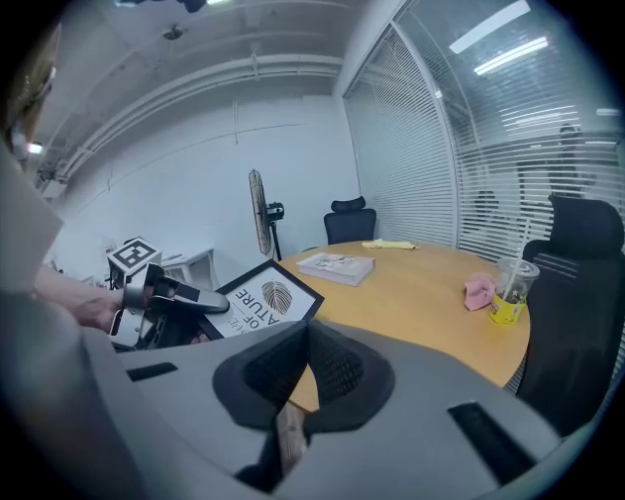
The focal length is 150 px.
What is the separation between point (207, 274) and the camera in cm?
175.7

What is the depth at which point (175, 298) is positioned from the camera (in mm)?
148

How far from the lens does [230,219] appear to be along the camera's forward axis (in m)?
1.68

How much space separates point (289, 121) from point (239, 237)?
1.61 metres

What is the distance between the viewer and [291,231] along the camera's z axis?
5.918 feet

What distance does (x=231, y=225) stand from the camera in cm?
169.5

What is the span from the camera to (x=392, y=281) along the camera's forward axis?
1.457ft

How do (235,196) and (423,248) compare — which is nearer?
(423,248)

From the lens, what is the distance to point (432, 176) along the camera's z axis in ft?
2.30

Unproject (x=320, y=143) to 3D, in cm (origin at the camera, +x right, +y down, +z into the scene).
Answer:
(10.2, -133.0, 161.8)

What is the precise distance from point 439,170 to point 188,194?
249.3cm

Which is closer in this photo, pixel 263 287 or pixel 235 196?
pixel 263 287

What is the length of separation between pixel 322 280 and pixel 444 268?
17.93 inches

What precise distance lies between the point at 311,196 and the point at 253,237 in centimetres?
87.0

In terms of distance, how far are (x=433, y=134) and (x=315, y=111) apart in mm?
1626

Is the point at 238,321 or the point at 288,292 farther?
the point at 288,292

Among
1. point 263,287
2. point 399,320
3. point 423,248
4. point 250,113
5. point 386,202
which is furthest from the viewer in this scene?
point 250,113

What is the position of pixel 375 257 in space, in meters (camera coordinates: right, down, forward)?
(0.296, 0.038, 0.670)

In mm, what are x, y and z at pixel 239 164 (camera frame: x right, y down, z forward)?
(-889, -1031, 1555)

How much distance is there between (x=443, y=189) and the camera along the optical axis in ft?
2.15

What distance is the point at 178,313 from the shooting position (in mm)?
155

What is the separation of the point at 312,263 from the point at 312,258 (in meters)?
0.06

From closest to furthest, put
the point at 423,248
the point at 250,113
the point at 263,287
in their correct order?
the point at 263,287, the point at 423,248, the point at 250,113
